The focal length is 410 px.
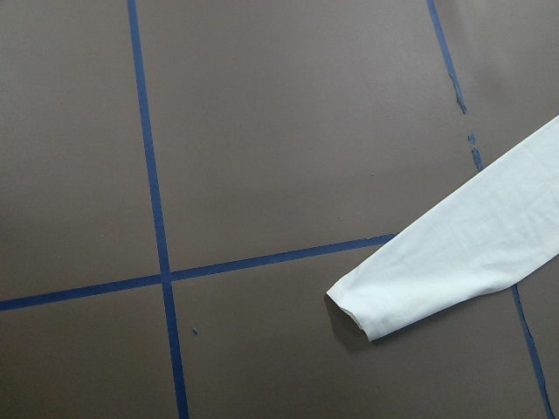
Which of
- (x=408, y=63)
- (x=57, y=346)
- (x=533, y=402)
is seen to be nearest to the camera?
(x=57, y=346)

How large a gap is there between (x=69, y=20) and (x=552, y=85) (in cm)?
63.9

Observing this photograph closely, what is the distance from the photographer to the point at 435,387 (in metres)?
0.450

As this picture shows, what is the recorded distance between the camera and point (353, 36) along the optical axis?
0.536 m

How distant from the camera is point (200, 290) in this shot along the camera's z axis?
44.0 cm

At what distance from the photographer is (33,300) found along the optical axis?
41.6 centimetres

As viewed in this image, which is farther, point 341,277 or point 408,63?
point 408,63

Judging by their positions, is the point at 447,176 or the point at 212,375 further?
the point at 447,176

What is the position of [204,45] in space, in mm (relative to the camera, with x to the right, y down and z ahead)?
(-93, -206, 505)

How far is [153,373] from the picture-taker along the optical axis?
1.364 ft

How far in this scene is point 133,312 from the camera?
0.426m

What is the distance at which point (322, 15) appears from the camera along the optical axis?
1.761 feet

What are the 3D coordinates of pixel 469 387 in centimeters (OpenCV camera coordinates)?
(21.3, 19.7, 45.5)

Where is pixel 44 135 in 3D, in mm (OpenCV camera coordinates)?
(-264, -85, 454)

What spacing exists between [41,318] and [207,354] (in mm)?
173

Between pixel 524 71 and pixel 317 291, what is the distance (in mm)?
424

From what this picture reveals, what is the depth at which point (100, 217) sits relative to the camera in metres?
0.443

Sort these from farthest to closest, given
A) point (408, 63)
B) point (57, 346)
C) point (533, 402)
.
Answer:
point (408, 63)
point (533, 402)
point (57, 346)

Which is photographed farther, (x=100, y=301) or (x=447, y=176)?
(x=447, y=176)

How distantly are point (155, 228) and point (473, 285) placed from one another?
1.219 feet

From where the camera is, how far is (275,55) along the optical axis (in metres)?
0.515

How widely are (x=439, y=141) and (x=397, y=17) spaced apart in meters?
0.184

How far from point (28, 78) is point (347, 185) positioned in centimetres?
39.1
